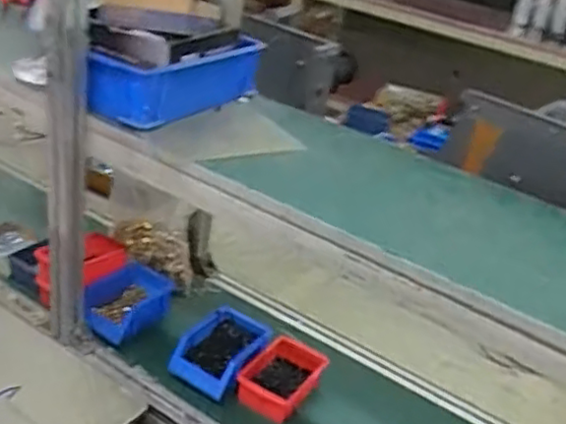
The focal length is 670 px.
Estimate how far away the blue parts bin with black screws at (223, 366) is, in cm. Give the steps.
Edges: (246, 315), (188, 386)
Physical size: about 15.3 cm
Apparent size = sqrt((246 - 188)^2 + (386 - 315)^2) = 92 px
Distance = focal length * physical size / apparent size = 670 * 15.3 / 92 = 111.4 cm
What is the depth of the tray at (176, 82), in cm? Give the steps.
Edges: (87, 92), (256, 78)
Physical size: about 25.1 cm
Apparent size = sqrt((256 - 87)^2 + (92 - 78)^2) = 170 px
Distance = focal length * physical size / apparent size = 670 * 25.1 / 170 = 98.9 cm
